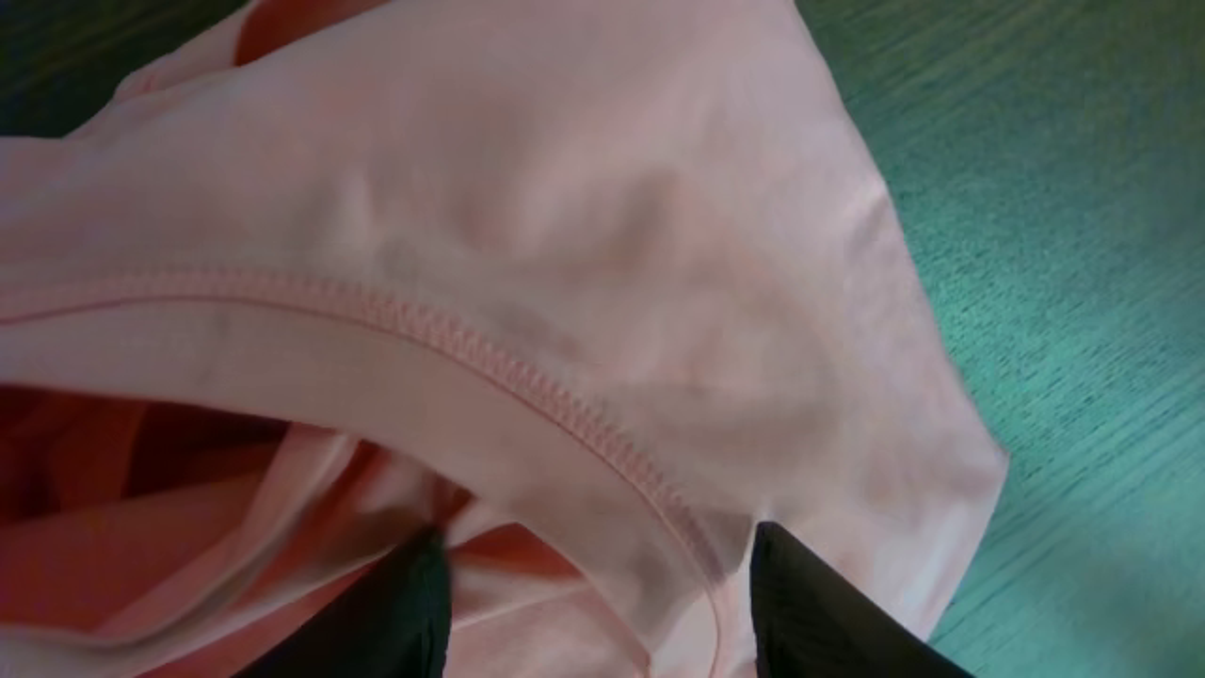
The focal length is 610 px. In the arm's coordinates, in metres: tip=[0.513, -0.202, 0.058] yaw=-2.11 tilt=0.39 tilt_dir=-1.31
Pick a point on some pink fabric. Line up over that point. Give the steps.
Pink fabric: pixel (486, 238)
Going straight down, the gripper lands at: (599, 555)
Error right in the picture ≈ -0.015 m
Error up in the picture ≈ 0.049 m
Picture right, in the arm's axes = (cos(yaw), sin(yaw)) = (cos(-2.11), sin(-2.11)) = (-0.513, -0.858)
Picture up, in the arm's axes = (-sin(yaw), cos(yaw)) = (0.858, -0.513)
Move = error right · picture right + error up · picture up = -0.015 · (-0.513, -0.858) + 0.049 · (0.858, -0.513) = (0.050, -0.012) m
New position = tip + move = (0.513, -0.202) + (0.050, -0.012) = (0.563, -0.214) m
Distance to move = √(0.050² + (-0.012)²) = 0.051 m
Lined up already (within 0.02 m)? 0.051 ≥ 0.02, so no
